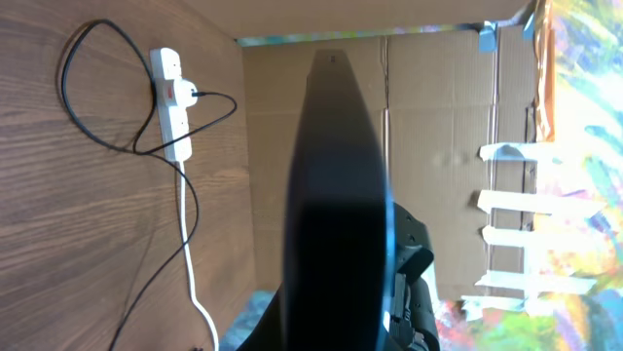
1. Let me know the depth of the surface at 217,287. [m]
approximately 0.797 m
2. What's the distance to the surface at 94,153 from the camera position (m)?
approximately 0.441 m
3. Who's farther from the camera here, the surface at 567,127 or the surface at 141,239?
the surface at 567,127
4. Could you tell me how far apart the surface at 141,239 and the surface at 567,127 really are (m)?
approximately 1.097 m
